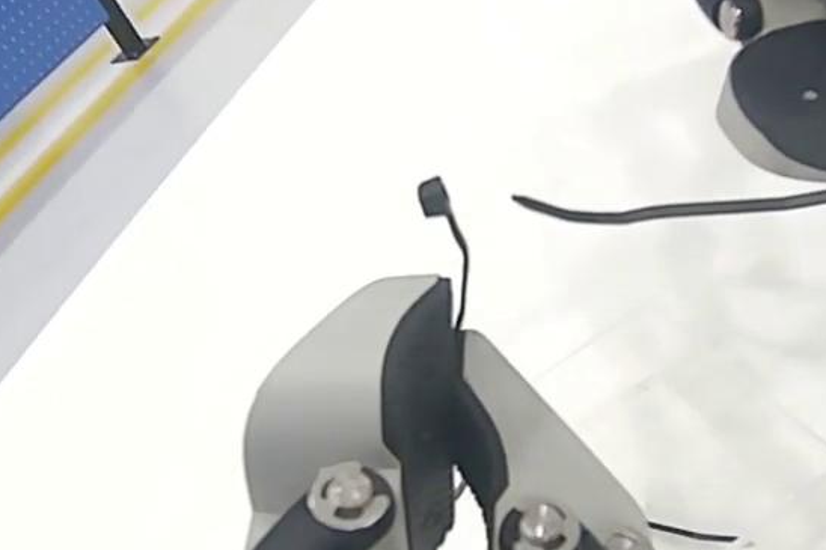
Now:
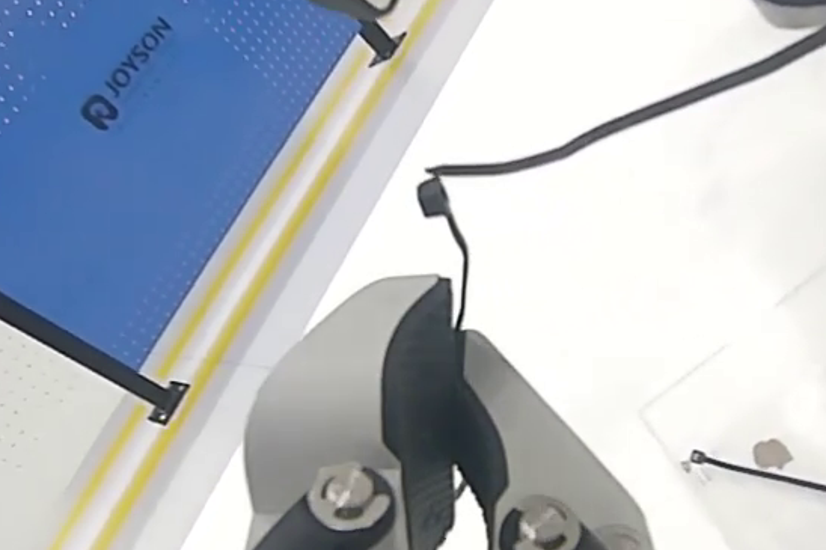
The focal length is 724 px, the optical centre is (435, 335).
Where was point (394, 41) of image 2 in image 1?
[144, 43]
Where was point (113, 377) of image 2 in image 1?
out of view
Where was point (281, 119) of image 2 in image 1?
[1, 100]
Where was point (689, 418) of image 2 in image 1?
hidden
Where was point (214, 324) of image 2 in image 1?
out of view
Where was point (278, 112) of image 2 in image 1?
out of view
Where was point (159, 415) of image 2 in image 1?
out of view
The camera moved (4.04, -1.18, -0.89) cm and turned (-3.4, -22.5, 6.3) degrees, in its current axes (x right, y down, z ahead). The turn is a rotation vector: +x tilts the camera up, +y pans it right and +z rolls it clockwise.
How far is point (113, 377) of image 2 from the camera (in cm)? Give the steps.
Same point in image 1: out of view, so can't triangulate
Estimated depth ≈ 206.0 cm
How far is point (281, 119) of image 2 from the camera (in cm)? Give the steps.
Same point in image 1: (1, 100)
Lens distortion: too large to triangulate
Estimated depth ≈ 237.6 cm
